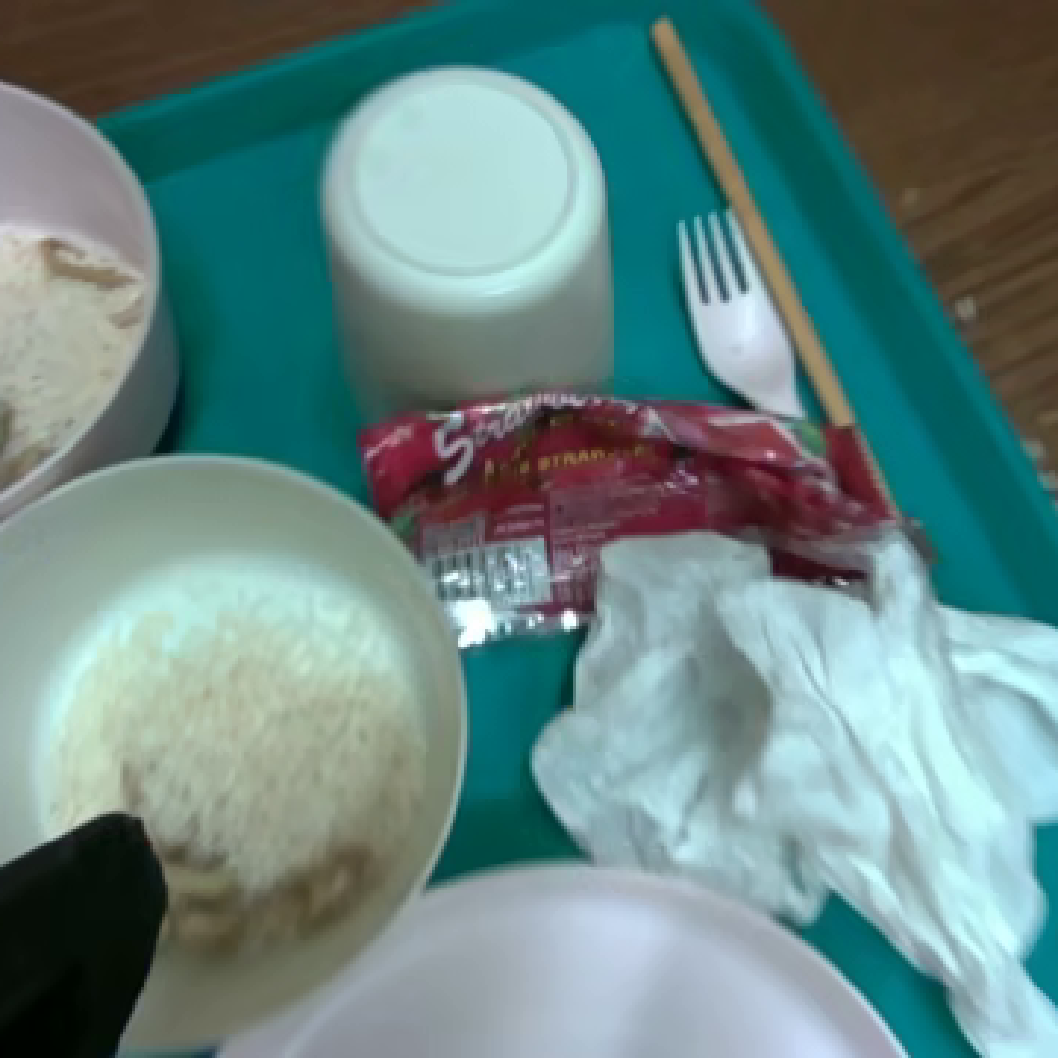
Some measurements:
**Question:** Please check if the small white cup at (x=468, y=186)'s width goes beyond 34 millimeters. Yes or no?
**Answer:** Yes.

